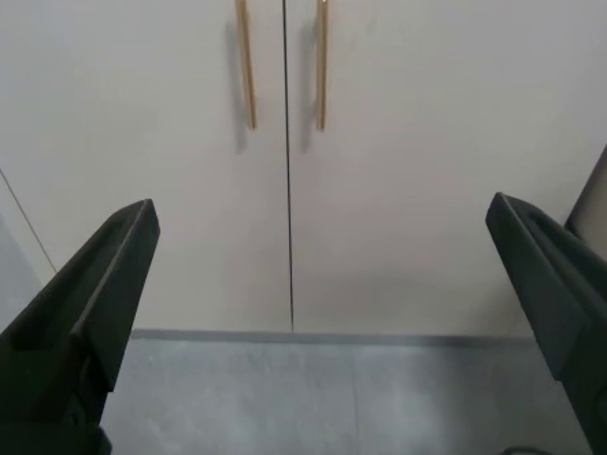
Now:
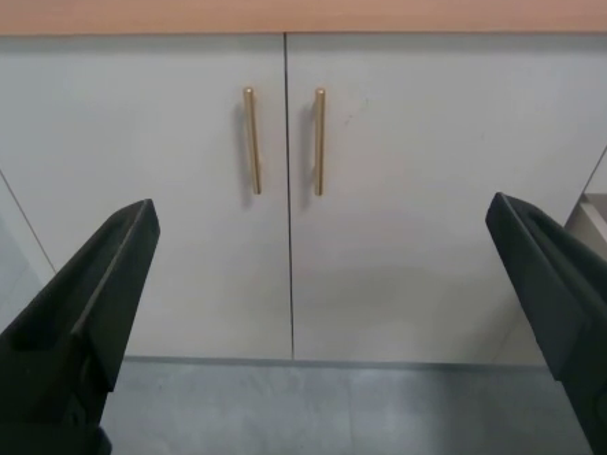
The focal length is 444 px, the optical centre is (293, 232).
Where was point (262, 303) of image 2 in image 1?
[259, 266]
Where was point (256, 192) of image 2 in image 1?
[252, 129]
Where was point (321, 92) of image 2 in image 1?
[323, 0]
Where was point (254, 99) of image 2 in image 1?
[247, 12]
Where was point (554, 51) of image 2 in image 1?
out of view
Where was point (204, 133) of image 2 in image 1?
[193, 57]
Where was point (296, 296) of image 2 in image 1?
[296, 258]
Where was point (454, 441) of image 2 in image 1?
[466, 422]
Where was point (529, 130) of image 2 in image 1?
[556, 55]
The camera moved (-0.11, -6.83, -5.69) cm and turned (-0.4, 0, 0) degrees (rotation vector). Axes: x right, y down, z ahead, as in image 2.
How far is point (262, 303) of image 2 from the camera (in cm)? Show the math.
Same point in image 1: (259, 266)
Lens distortion: small
Without the rotation = (259, 266) rotated by (0.4, 0, 0) degrees = (259, 263)
Shift in y = 263 - 303 = -40 px
Pixels from centre = 263 - 232 = 31 px
Depth = (focal length · move down - pixels from centre · move ahead) / shift = (444 · (-6.83) - 31 · (-5.69)) / (-40) = (-3032.52 - (-176.39)) / (-40) = -2856.13 / (-40) = 71.4 cm
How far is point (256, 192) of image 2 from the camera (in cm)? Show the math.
Same point in image 1: (252, 129)
Lens distortion: small
Without the rotation = (252, 129) rotated by (0.4, 0, 0) degrees = (252, 126)
Shift in y = 126 - 192 = -66 px
Pixels from centre = 126 - 232 = -106 px
Depth = (focal length · move down - pixels from centre · move ahead) / shift = (444 · (-6.83) - (-106) · (-5.69)) / (-66) = (-3032.52 - 603.14) / (-66) = -3635.66 / (-66) = 55.1 cm
